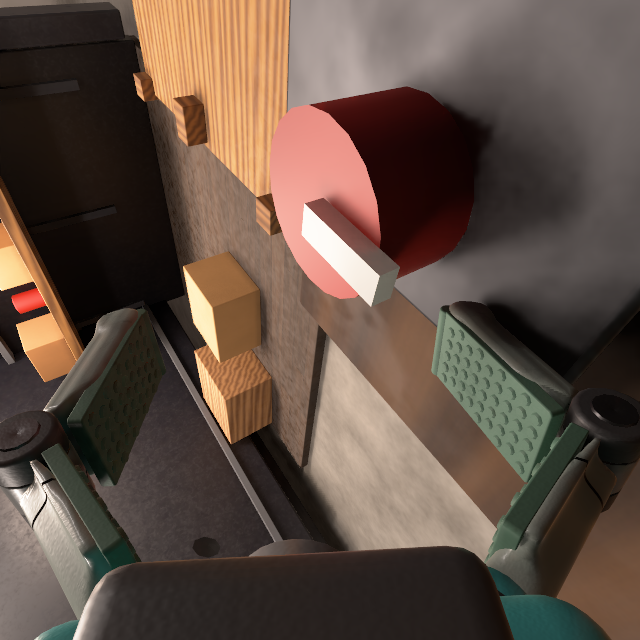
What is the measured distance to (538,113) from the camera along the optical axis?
92 mm

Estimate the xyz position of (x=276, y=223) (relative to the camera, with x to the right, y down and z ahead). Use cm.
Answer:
(-15.0, -33.2, 150.2)

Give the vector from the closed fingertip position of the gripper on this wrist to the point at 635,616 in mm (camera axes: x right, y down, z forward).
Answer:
(102, 89, 1)

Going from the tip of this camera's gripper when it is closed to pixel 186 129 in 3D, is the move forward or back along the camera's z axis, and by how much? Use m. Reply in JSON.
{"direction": "forward", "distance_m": 1.611}

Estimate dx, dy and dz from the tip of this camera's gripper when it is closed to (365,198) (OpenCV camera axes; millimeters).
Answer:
(14, -32, -36)

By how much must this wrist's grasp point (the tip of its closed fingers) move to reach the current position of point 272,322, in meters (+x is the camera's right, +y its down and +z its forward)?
(-0.272, 0.011, 2.396)

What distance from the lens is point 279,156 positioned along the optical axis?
125 mm

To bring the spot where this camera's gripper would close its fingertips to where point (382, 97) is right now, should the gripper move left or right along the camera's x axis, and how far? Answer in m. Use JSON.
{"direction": "right", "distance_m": 0.019}

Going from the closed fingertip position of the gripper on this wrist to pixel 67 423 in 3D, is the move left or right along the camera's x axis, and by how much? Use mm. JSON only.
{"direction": "left", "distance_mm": 51}

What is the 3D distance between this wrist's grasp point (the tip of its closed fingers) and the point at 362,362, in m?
0.09

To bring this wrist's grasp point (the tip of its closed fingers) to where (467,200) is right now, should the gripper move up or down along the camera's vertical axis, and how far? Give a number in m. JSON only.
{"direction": "up", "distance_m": 0.035}

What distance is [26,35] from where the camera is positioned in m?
2.35

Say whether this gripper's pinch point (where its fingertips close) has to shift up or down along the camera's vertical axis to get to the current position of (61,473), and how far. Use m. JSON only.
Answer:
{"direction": "down", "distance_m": 0.025}

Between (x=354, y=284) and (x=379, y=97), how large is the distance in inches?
1.89

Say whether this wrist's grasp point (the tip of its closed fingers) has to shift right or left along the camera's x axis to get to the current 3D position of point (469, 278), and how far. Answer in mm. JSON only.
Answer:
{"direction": "right", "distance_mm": 46}

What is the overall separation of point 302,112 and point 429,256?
0.05 meters

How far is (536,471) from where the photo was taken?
0.261 feet

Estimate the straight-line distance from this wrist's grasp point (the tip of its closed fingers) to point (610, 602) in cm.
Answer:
13.3

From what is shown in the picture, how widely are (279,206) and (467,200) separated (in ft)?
0.18

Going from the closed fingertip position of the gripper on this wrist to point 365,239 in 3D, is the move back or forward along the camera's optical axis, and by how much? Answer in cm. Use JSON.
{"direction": "back", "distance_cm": 3.2}
